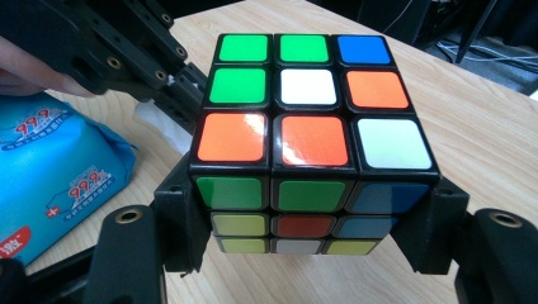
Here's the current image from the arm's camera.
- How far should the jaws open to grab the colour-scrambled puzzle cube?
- 0.05 meters
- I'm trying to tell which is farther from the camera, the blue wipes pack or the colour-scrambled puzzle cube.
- the blue wipes pack
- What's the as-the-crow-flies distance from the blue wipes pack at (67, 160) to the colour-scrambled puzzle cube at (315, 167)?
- 0.17 meters
